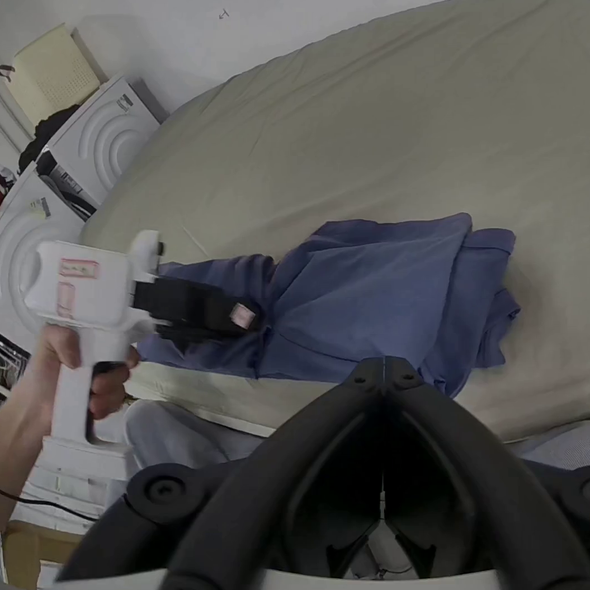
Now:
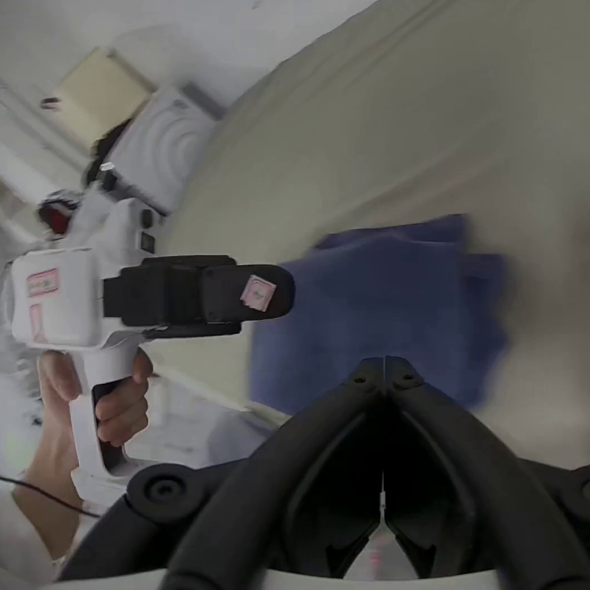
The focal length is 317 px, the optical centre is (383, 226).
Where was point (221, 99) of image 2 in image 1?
[166, 102]
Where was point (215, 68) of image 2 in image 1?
[168, 70]
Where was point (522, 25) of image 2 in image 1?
[455, 78]
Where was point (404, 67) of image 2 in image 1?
[347, 100]
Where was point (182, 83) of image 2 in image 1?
[132, 78]
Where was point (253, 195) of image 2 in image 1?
[191, 197]
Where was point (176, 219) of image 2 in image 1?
[105, 215]
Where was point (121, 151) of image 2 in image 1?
[62, 136]
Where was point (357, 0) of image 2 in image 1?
[315, 30]
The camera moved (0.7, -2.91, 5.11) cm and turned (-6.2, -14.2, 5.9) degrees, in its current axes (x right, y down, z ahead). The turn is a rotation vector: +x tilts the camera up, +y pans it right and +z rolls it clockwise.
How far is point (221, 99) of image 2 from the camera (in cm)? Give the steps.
Same point in image 1: (166, 102)
Lens distortion: too large to triangulate
Depth ≈ 147.1 cm
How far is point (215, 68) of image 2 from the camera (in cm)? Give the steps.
Same point in image 1: (168, 70)
Lens distortion: too large to triangulate
Depth ≈ 129.5 cm
